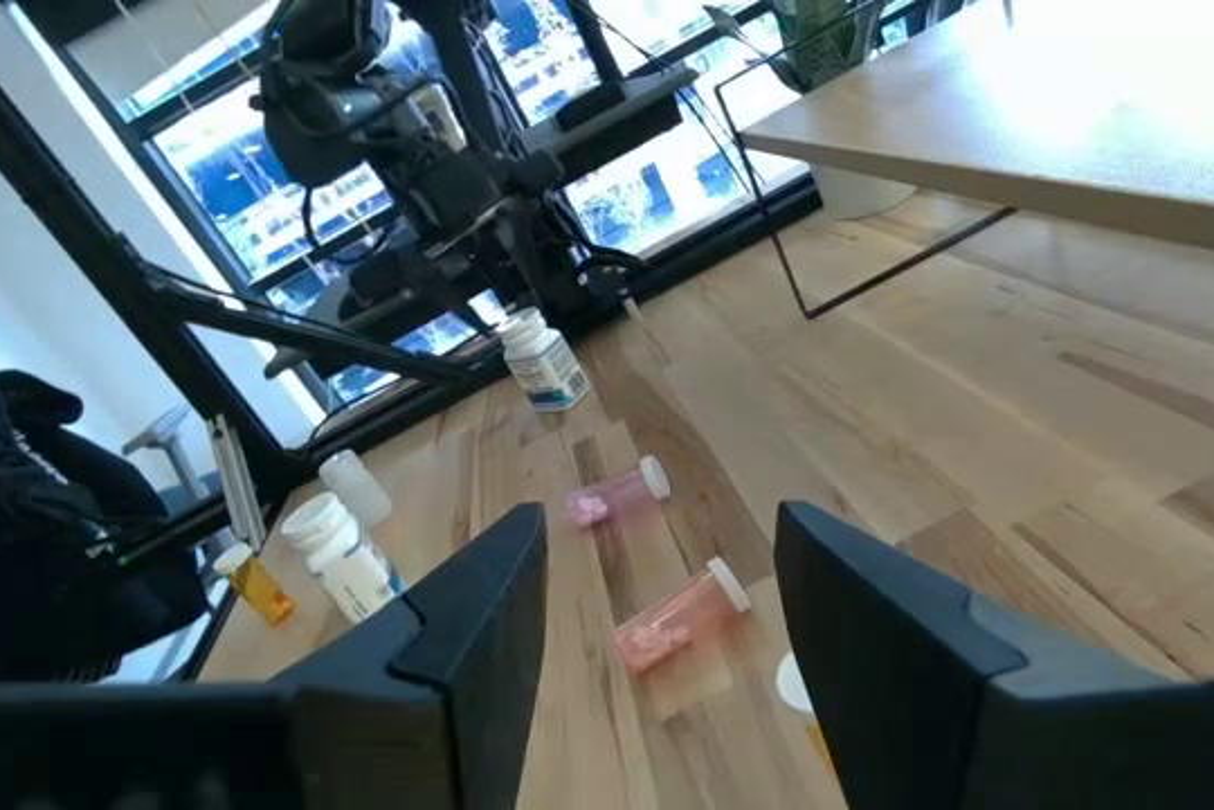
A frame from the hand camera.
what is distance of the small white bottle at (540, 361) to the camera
I'd estimate 59.1 centimetres.
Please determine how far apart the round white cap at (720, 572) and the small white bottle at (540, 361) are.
29.8 centimetres or so.
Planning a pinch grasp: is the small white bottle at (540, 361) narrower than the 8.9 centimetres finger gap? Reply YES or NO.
YES
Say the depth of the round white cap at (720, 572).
The camera is 33.6 centimetres from the round white cap at (720, 572).
